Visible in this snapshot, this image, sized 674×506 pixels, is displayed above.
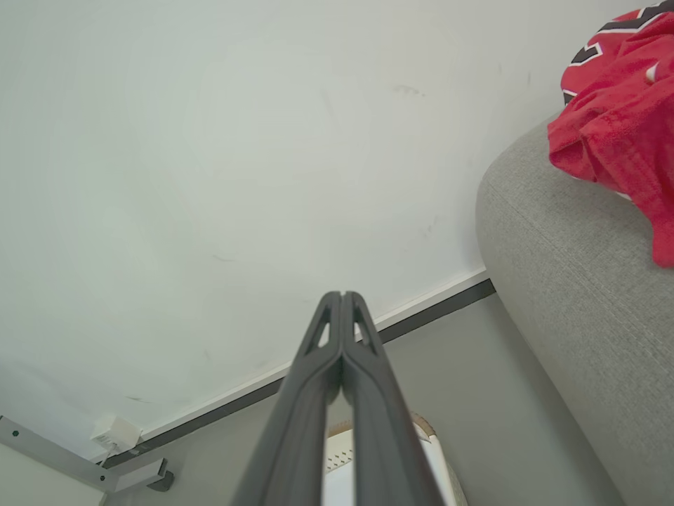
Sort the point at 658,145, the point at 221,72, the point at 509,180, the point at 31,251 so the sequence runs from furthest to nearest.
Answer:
the point at 31,251 → the point at 221,72 → the point at 509,180 → the point at 658,145

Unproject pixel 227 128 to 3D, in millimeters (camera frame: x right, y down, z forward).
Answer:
(-169, -190, 539)

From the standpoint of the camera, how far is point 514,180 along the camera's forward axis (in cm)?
36.7

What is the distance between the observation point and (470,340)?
65.5 centimetres

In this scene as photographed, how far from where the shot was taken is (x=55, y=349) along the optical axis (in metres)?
0.765

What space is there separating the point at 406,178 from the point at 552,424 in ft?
1.451

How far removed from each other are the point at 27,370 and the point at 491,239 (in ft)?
3.522

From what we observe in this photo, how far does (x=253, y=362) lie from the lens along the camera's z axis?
79.8cm

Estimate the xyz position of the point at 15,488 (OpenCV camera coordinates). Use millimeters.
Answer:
(-682, 494, 648)

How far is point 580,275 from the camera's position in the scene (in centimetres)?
24.8

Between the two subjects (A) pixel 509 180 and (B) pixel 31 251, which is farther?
(B) pixel 31 251

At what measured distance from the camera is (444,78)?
508 millimetres

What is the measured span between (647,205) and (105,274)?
800 mm

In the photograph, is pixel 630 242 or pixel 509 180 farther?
pixel 509 180

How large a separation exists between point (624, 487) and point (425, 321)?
1.668 ft

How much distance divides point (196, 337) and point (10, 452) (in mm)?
468

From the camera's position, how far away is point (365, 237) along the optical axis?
25.12 inches

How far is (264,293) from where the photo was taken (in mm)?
696

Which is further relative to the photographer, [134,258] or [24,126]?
[134,258]

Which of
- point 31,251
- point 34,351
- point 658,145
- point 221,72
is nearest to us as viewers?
point 658,145

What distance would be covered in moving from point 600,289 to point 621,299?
1.8 cm

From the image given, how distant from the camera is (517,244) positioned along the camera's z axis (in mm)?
338

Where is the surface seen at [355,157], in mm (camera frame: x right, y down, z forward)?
(29, -155, 564)
